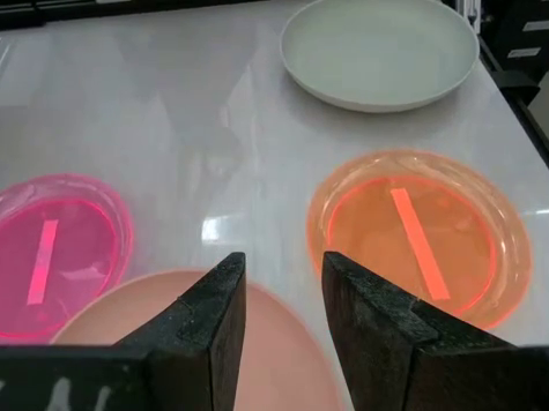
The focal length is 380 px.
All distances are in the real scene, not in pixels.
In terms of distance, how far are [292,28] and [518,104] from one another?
0.24 metres

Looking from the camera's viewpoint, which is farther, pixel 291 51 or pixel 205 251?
pixel 291 51

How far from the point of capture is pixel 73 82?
0.41m

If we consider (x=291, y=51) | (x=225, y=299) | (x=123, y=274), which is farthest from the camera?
(x=291, y=51)

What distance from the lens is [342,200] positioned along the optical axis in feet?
1.02

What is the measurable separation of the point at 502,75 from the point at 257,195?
0.29 meters

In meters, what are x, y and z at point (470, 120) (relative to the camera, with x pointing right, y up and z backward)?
(0.184, 0.080, -0.362)

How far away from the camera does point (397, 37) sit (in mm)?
432

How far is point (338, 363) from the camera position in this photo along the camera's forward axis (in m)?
0.24

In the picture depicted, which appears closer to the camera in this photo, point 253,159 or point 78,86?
point 253,159

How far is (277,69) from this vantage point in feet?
1.36

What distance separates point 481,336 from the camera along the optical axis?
0.06 metres

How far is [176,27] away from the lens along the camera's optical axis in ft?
1.54

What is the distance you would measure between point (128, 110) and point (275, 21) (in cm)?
21.9

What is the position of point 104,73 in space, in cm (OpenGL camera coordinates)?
(-19.7, 15.3, -42.2)

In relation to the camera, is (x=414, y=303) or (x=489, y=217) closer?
(x=414, y=303)

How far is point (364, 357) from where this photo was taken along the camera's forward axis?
7.8 cm

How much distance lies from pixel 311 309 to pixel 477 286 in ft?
0.38

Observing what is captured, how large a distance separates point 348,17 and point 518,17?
1.031ft

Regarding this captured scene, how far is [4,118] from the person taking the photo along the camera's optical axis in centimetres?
38.5

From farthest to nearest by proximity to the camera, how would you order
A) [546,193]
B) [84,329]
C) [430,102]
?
[430,102] → [546,193] → [84,329]

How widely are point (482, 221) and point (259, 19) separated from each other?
356mm

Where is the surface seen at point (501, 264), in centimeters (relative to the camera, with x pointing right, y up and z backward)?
(15.8, -4.2, -26.9)
